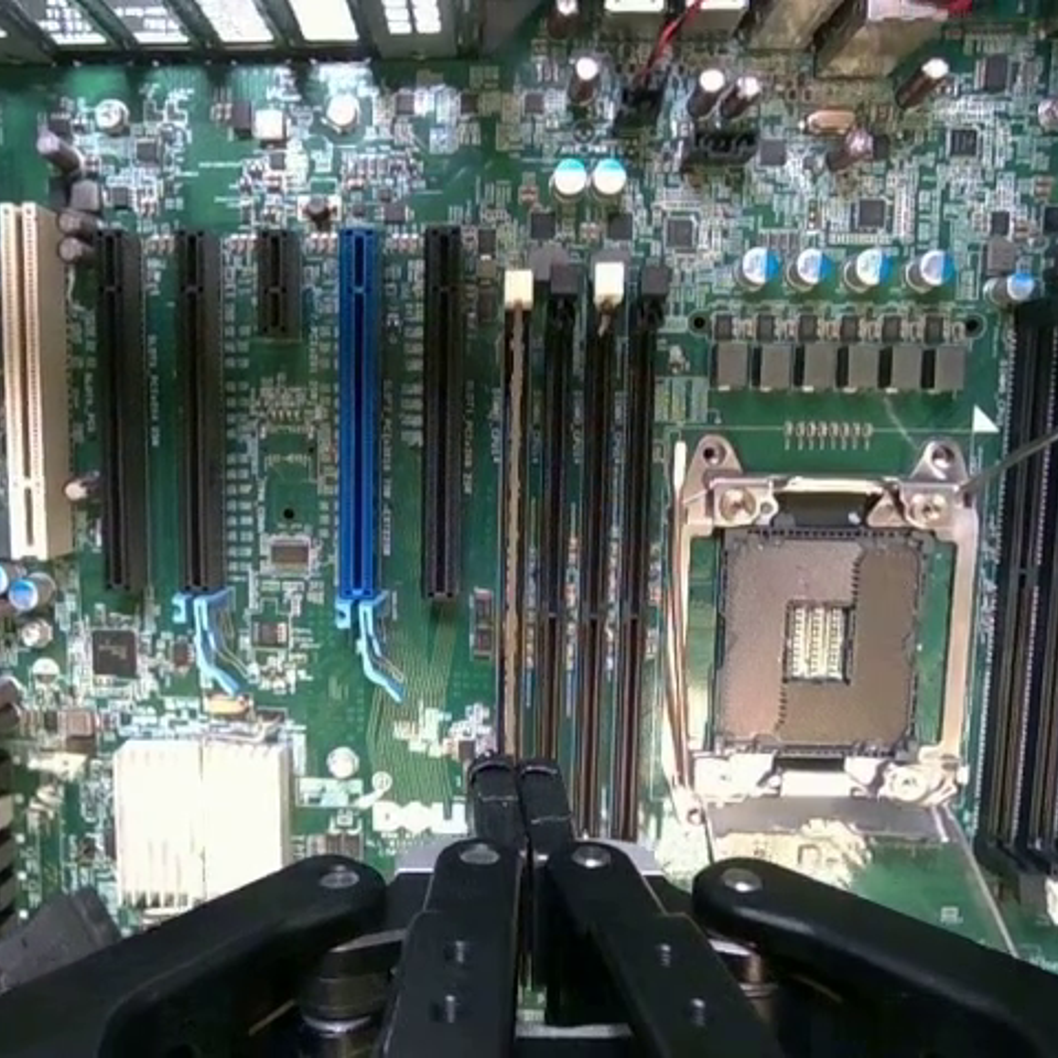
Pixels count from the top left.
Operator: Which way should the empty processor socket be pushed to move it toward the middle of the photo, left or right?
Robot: Left
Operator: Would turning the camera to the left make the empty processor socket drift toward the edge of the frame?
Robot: Yes
